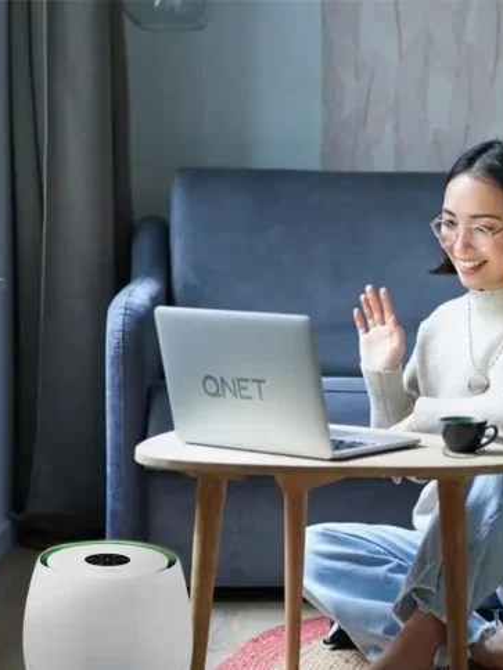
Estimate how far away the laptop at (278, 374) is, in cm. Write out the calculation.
Endpoints: (173, 423), (417, 438)
Real size ≈ 31.3 cm
Size in pixels = sqrt((417 - 173)^2 + (438 - 423)^2) = 244 px
Focal length ≈ 1550 px
Depth = focal length * real size / size in pixels = 1550 * 31.3 / 244 = 198.8 cm
